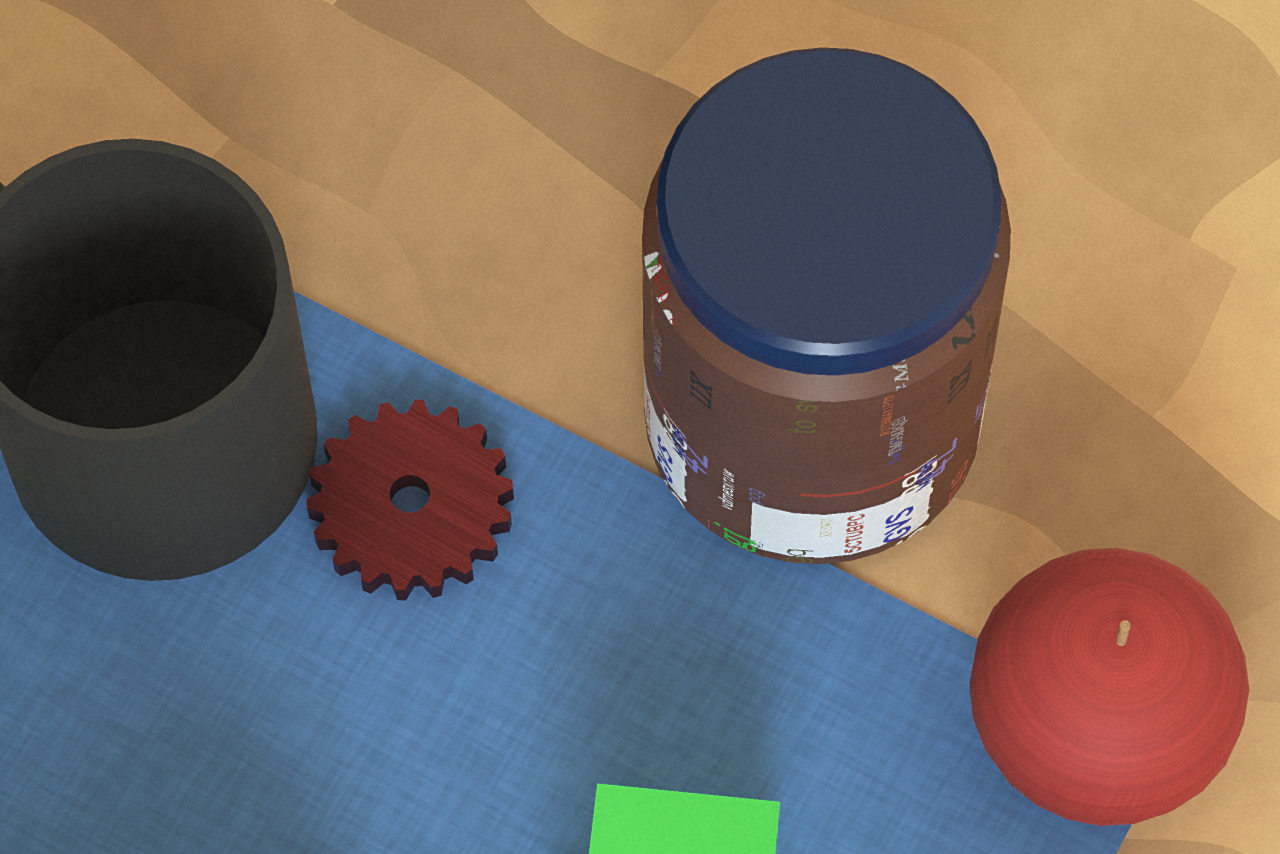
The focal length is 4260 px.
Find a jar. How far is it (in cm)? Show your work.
Position in the image: (821, 304)
Edge pixels: (643, 305), (1001, 305)
Size in the image = 1001 - 643 = 358 px
Physical size: about 8.5 cm
Depth = focal length * physical size / size in the image = 4260 * 8.5 / 358 = 101.1 cm
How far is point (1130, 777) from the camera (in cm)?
101.2
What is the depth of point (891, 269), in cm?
97.9
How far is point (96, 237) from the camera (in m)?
1.073
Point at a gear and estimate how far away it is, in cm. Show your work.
Position in the image: (425, 531)
Edge pixels: (307, 510), (512, 489)
Size in the image = sqrt((512 - 307)^2 + (510 - 489)^2) = 206 px
Physical size: about 5.2 cm
Depth = focal length * physical size / size in the image = 4260 * 5.2 / 206 = 107.5 cm
